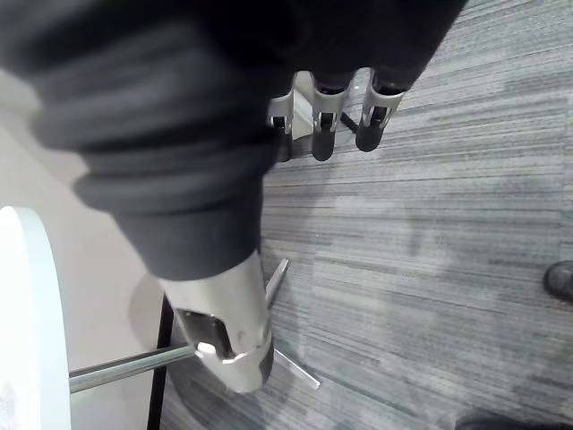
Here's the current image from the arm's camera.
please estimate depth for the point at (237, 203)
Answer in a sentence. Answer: The depth is 58mm.
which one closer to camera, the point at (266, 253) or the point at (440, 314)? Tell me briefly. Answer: Should be the point at (440, 314).
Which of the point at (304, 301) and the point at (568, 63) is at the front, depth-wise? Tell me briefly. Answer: Closer: the point at (568, 63)
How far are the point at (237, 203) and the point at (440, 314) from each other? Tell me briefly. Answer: Roughly 615mm in a straight line.
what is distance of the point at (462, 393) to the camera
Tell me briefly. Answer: Looks like 501mm.
